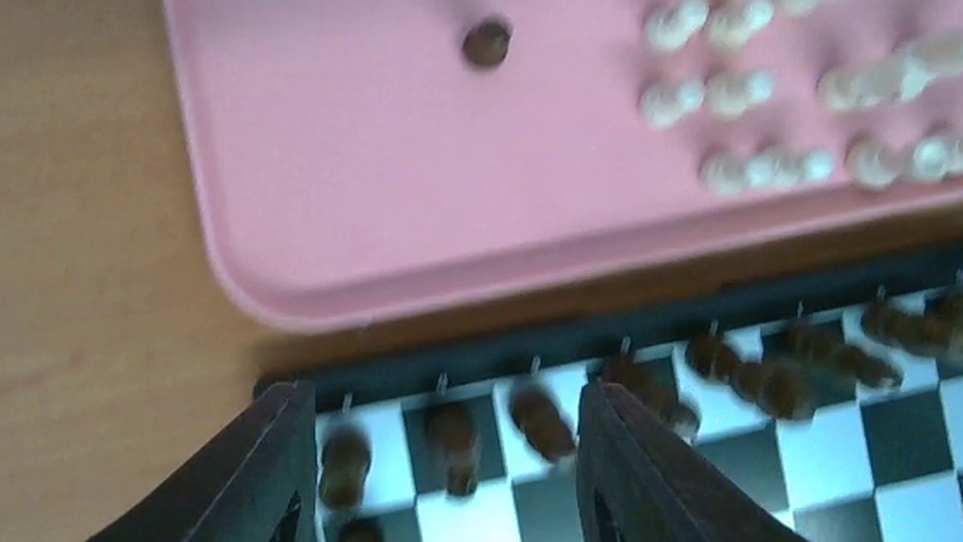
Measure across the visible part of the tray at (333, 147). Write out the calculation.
True size ≈ 26.1 cm
Opposite edges: (171, 51), (887, 51)
Size in pixels = 887 - 171 = 716 px
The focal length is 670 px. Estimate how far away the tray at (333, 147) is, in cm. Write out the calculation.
Distance = focal length · true size / size in pixels = 670 · 26.1 / 716 = 24.4 cm
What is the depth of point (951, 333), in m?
0.199
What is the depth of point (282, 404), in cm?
8.2
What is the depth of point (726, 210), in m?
0.243
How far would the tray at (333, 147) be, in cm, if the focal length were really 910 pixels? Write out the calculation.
Distance = focal length · true size / size in pixels = 910 · 26.1 / 716 = 33.2 cm
